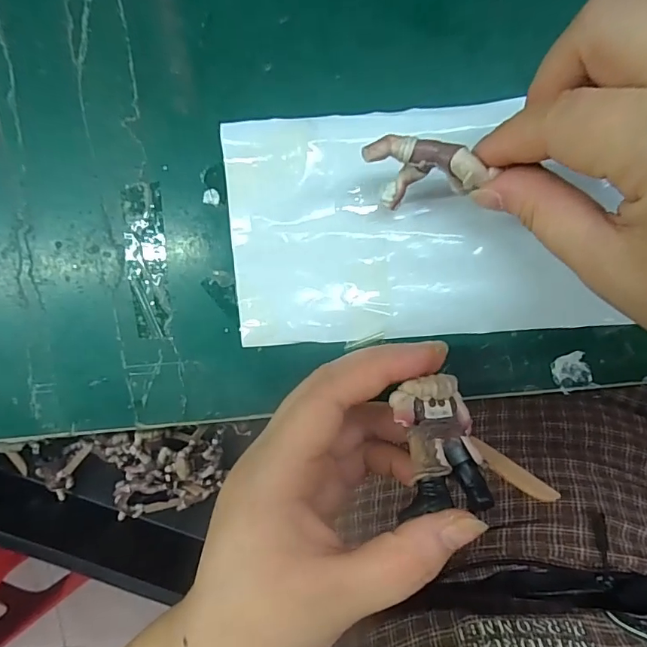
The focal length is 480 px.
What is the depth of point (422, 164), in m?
0.173
